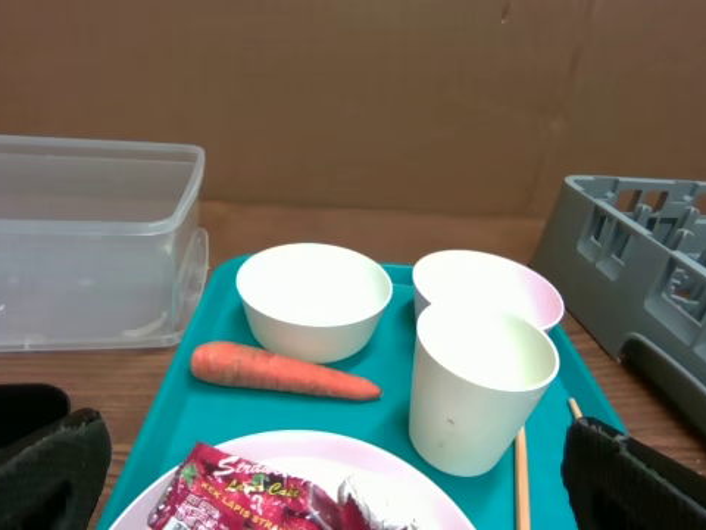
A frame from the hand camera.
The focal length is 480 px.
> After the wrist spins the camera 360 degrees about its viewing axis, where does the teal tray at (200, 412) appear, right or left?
Left
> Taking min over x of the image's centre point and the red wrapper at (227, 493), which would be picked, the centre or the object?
The object
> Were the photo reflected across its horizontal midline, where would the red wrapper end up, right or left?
Left
